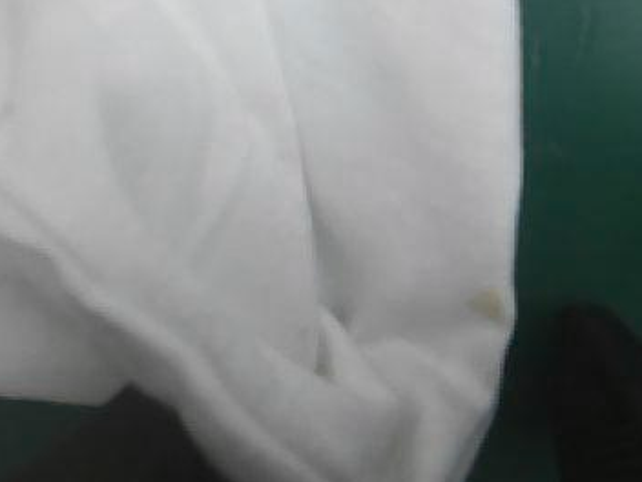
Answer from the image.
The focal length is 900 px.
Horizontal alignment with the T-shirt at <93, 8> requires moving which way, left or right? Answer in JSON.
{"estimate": "left"}
